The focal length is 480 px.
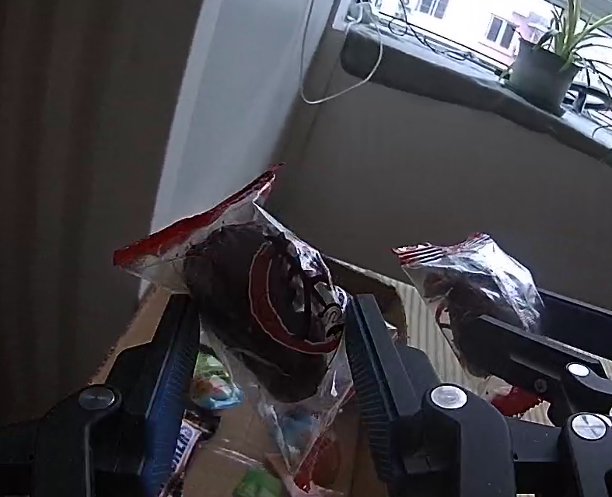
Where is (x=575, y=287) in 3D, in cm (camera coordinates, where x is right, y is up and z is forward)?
(59.4, -10.2, 93.6)

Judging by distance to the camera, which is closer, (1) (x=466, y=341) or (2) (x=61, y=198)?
(1) (x=466, y=341)

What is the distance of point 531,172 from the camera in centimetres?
83.5

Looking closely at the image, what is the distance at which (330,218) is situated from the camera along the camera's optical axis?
95.1 centimetres

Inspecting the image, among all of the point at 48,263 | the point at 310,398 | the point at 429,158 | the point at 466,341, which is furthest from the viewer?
the point at 429,158

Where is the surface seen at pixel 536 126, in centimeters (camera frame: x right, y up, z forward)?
(43.1, 21.3, 79.5)

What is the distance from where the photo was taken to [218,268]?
109mm

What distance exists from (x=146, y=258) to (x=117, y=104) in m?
0.15

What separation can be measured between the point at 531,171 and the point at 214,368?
0.75m

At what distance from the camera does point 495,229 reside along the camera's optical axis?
35.35 inches

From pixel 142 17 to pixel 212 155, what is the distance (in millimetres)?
176

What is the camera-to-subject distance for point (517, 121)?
798 mm

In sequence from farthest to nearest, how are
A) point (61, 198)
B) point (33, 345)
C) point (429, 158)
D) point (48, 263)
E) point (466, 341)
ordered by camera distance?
point (429, 158), point (33, 345), point (48, 263), point (61, 198), point (466, 341)

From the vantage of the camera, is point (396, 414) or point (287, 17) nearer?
point (396, 414)

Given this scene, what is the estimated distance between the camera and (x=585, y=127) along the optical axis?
82.6 cm

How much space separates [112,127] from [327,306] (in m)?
0.17

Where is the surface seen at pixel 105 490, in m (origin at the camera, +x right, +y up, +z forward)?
(-0.032, -0.042, 0.068)

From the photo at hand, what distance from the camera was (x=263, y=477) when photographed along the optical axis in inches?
10.60

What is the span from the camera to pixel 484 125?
2.663 ft

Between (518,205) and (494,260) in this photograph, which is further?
(518,205)

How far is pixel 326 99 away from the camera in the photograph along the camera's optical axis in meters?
0.83

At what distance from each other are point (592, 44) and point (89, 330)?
1714 mm

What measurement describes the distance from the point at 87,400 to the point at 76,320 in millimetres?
263
